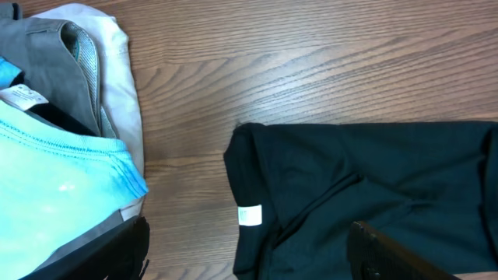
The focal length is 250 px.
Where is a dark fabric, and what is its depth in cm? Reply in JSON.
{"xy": [400, 176], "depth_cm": 34.2}
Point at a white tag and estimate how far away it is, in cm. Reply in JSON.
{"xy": [250, 213], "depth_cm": 34.1}
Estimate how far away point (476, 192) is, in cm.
34.3
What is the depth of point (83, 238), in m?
0.295
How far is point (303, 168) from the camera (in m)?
0.336
